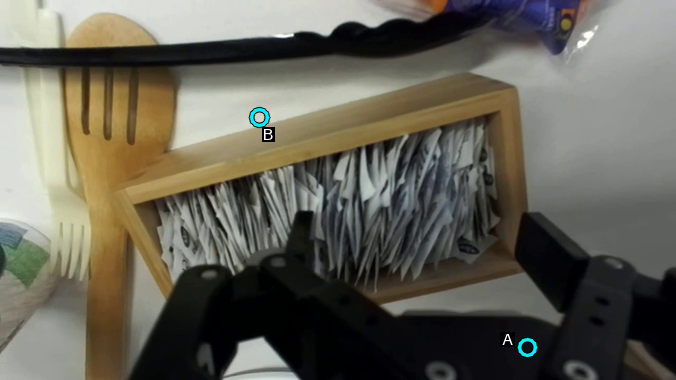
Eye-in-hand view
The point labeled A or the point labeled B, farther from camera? the point labeled B
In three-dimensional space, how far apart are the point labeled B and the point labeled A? 6.8 inches
